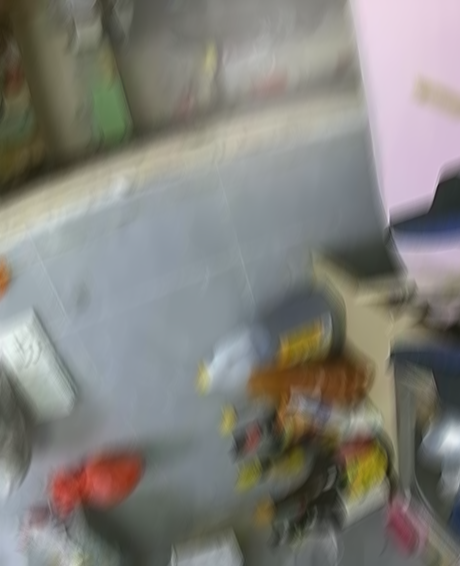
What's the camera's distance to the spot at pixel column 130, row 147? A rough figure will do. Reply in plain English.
Somewhere near 0.65 m.

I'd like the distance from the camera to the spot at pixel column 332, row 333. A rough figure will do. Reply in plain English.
Approximately 0.68 m.

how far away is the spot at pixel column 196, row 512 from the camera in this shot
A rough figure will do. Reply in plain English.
It's 0.88 m away.

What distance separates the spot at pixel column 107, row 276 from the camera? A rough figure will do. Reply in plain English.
0.64 m, roughly.

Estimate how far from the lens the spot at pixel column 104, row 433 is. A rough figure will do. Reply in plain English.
It's roughly 0.73 m from the lens.

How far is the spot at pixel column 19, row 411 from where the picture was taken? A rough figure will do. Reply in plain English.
The spot at pixel column 19, row 411 sits about 0.64 m away.

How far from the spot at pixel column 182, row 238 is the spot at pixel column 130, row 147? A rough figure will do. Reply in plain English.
Looks like 0.18 m.

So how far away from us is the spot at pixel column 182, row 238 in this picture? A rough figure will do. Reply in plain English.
Close to 0.65 m.

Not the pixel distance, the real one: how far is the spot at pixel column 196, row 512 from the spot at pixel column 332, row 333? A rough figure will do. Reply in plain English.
Roughly 0.56 m.

